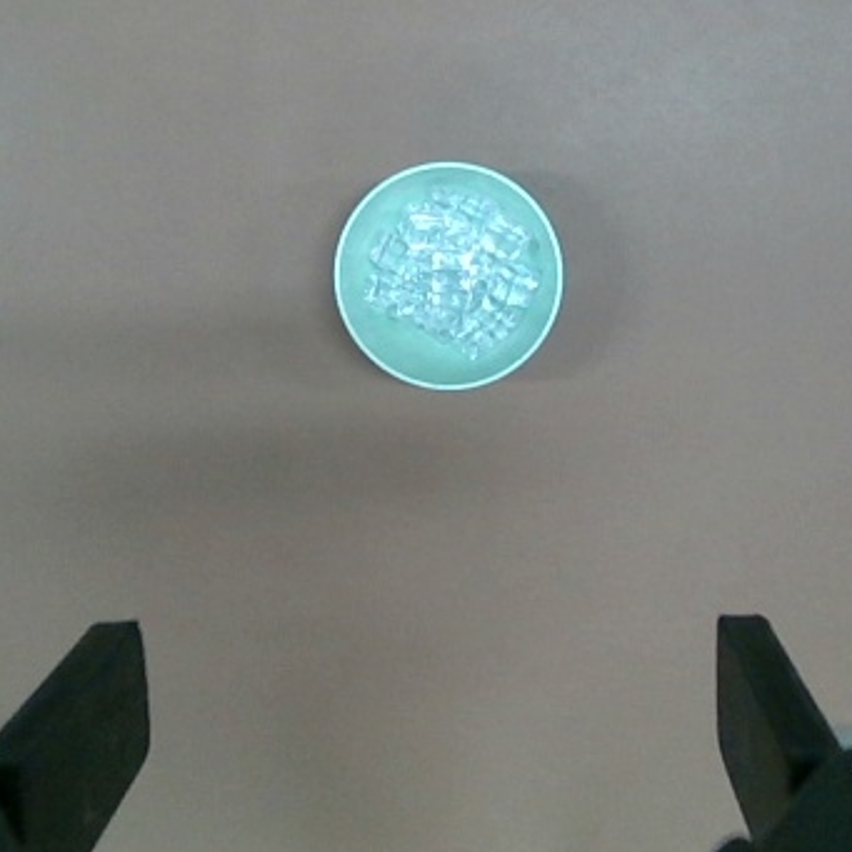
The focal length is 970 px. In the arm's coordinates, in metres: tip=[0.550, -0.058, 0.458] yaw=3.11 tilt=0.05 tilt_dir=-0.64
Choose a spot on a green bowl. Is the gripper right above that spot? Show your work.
Green bowl: at (403, 348)
Spot straight below the gripper: (498, 316)
Error right in the picture ≈ -0.059 m
Error up in the picture ≈ -0.019 m
Picture right, in the arm's axes = (cos(yaw), sin(yaw)) = (cos(3.11), sin(3.11)) = (-1.000, 0.032)
Picture up, in the arm's axes = (-sin(yaw), cos(yaw)) = (-0.032, -1.000)
Move = error right · picture right + error up · picture up = -0.059 · (-1.000, 0.032) + (-0.019) · (-0.032, -1.000) = (0.060, 0.017) m
New position = tip + move = (0.550, -0.058) + (0.060, 0.017) = (0.610, -0.041) m
Length of the move = √(0.060² + 0.017²) = 0.062 m
Lined up (within 0.02 m)? 0.062 ≥ 0.02, so no
